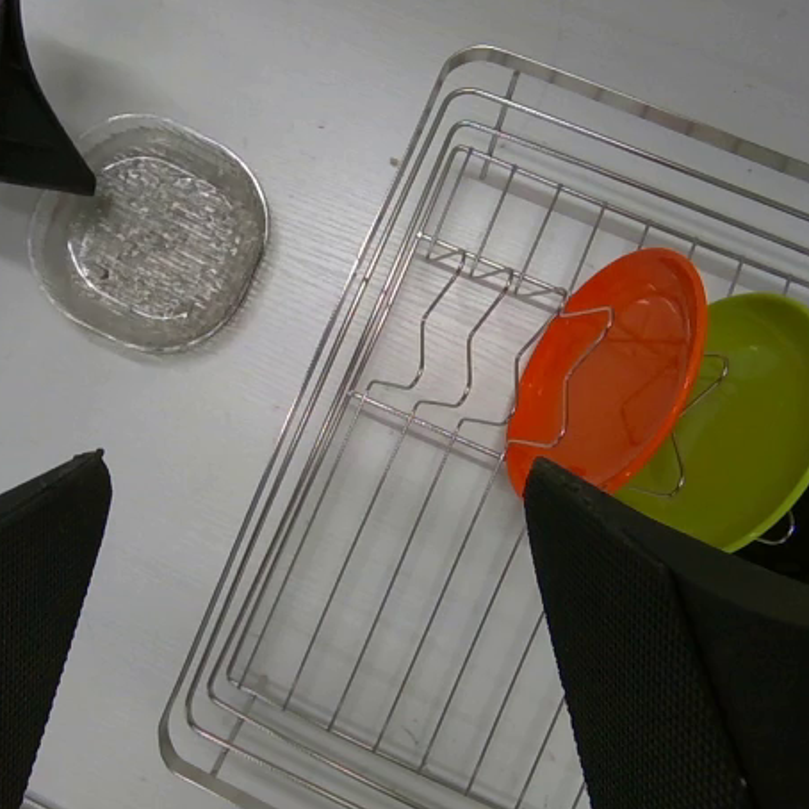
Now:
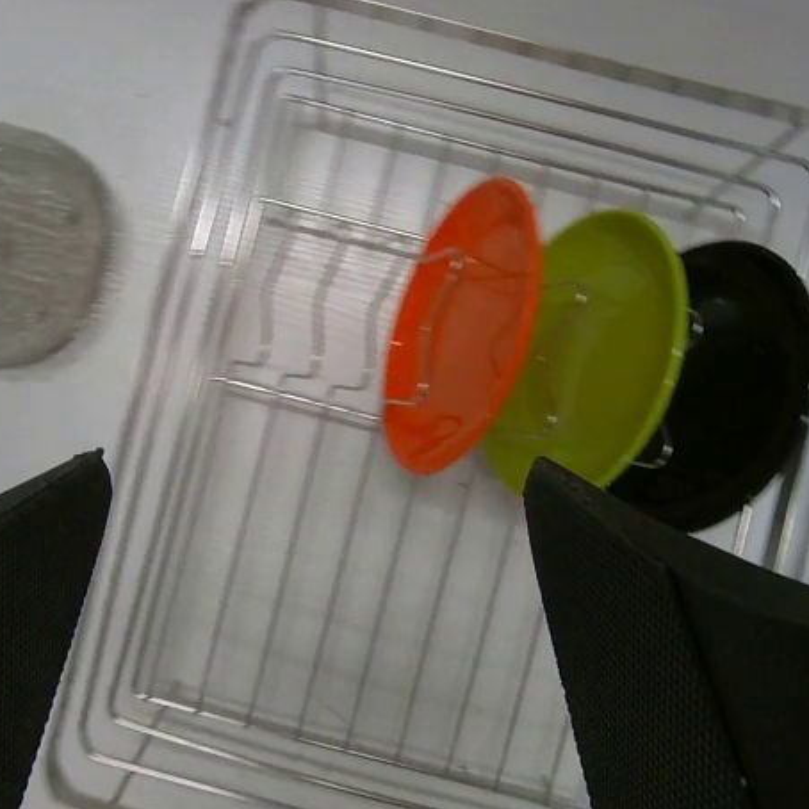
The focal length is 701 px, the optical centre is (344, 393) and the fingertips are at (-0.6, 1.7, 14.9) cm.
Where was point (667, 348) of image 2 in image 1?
out of view
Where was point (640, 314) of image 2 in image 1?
[787, 397]
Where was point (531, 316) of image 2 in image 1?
[689, 381]
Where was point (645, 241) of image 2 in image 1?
[803, 328]
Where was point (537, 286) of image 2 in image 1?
[700, 353]
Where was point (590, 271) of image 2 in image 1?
[733, 349]
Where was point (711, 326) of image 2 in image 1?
out of view
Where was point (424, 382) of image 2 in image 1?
[563, 428]
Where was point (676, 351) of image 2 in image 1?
out of view
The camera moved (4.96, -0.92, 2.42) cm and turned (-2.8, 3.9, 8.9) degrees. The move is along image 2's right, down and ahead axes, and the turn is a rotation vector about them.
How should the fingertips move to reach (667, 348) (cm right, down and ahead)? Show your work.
Match in image 1: out of view, so can't triangulate
Estimated depth: about 28.8 cm
Right of the camera = (x - centre x) * depth / focal length = (667 - 344) * 28.8 / 701 = 13.3 cm
Down from the camera = (y - centre y) * depth / focal length = (348 - 393) * 28.8 / 701 = -1.8 cm
From the fingertips = (right, down, depth) - fingertips = (13.3, -1.8, 28.8) - (-0.6, 1.7, 14.9) = (13.9, -3.5, 13.9) cm
Between the fingers? no
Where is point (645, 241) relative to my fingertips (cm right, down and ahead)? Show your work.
Match in image 1: (803, 328)
Lens distortion: small
Without the rotation = (803, 328) rotated by (2.8, -3.9, -8.9) degrees = (724, 232)
Shift in x = 724 - 645 = 79 px
Pixels from centre = 724 - 344 = 380 px
Depth = (focal length * move right - pixels from centre * move ahead) / shift = (701 * 4.96 - 380 * 2.42) / 79 = (3476.96 - 919.6) / 79 = 2557.36 / 79 = 32.4 cm
Right of the camera: about 14.1 cm
Down from the camera: about -7.1 cm
From the fingertips = (right, down, depth) - fingertips = (14.1, -7.1, 32.4) - (-0.6, 1.7, 14.9) = (14.7, -8.8, 17.5) cm
Between the fingers? no
